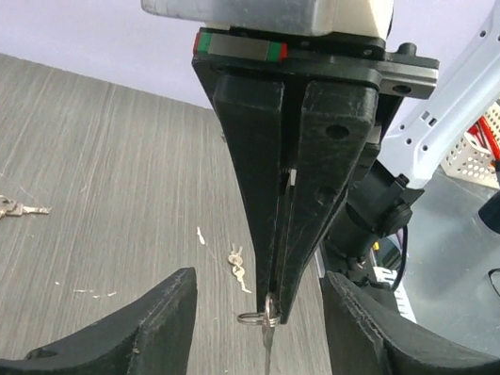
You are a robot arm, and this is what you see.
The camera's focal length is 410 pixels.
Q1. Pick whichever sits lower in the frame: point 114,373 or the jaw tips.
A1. point 114,373

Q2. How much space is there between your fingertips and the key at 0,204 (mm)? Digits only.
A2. 385

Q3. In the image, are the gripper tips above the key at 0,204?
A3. no

